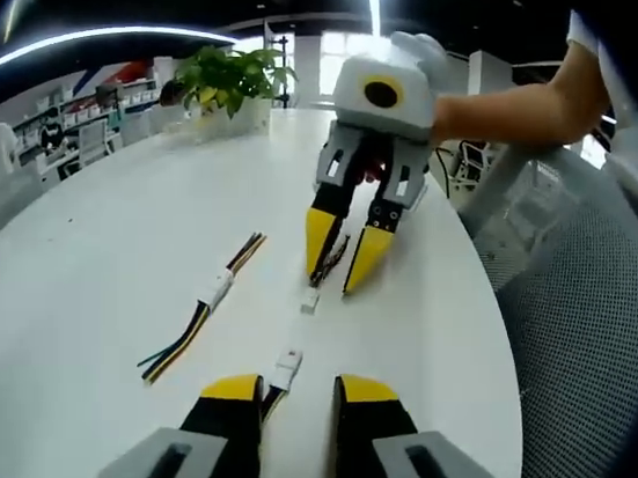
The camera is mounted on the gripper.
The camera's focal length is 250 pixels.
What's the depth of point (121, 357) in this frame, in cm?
approximately 10.7 cm

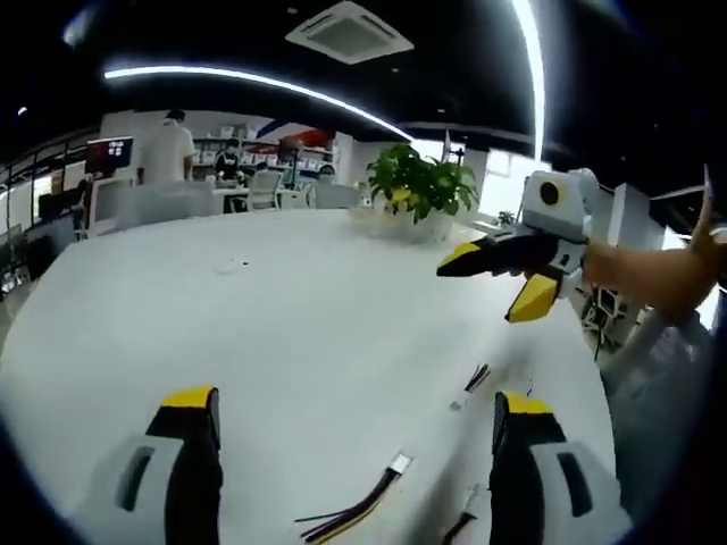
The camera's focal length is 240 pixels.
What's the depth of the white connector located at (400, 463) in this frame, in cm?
approximately 11.9 cm

